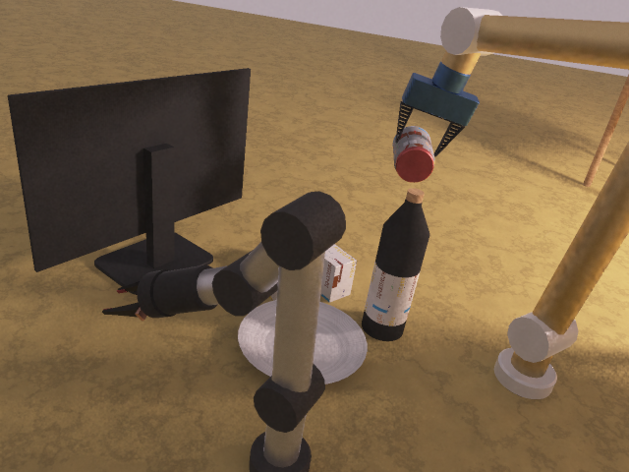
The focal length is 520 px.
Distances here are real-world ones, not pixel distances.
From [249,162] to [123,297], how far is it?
0.819 m

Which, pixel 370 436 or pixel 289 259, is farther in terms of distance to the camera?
pixel 370 436

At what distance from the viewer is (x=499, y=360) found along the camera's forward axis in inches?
38.93

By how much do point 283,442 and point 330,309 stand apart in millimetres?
406

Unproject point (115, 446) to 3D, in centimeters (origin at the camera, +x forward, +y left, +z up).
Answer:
(75.7, 29.0, -30.7)

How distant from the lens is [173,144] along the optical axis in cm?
107.8

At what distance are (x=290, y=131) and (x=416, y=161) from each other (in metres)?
1.114

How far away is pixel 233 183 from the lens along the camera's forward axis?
1.275 metres

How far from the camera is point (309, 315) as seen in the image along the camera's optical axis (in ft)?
1.982

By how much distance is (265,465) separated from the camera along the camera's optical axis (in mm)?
723

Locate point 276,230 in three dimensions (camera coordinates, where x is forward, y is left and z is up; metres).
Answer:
(0.550, 0.040, 0.006)

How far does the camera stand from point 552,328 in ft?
2.943

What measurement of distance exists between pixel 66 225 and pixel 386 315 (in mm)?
623

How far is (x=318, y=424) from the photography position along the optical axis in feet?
2.762

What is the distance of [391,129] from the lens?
2.326 meters

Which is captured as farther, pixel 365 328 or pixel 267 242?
pixel 365 328

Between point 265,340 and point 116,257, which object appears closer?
point 265,340
